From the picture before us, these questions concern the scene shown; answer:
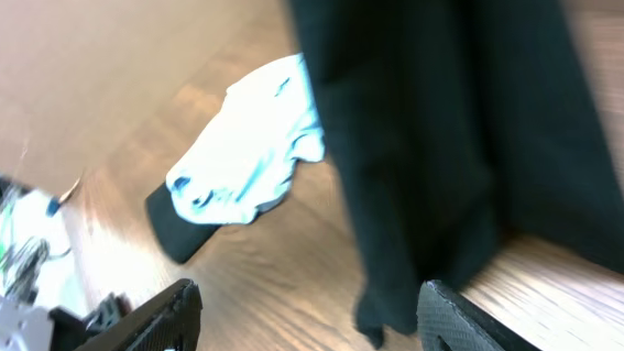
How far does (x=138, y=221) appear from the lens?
666mm

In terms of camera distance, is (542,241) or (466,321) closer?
(466,321)

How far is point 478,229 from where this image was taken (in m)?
0.349

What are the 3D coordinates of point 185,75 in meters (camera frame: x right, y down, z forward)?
(-0.321, -0.255, 0.897)

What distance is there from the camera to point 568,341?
0.304m

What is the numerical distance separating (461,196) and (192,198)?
0.418 meters

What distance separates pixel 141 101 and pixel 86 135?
0.147 metres

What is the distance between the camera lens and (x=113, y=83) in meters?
0.806

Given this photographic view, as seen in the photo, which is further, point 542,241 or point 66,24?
point 66,24

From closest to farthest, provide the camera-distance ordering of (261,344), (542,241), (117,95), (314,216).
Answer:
1. (542,241)
2. (261,344)
3. (314,216)
4. (117,95)

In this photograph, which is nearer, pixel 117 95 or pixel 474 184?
pixel 474 184

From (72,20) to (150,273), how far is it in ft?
1.776

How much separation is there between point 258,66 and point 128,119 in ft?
1.154

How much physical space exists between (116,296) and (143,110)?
1.557 ft

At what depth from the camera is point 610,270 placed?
319 millimetres

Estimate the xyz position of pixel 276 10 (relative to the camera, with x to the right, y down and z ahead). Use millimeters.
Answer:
(-91, -429, 916)

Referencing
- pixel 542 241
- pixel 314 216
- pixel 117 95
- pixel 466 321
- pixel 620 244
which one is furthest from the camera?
pixel 117 95

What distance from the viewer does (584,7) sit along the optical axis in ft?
1.575

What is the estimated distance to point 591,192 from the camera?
0.289 metres

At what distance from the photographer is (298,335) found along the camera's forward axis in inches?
16.05

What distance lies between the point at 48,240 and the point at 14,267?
0.093 metres

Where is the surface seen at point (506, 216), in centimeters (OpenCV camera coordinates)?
(19.7, 4.1, 36.3)

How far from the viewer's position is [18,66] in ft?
2.259
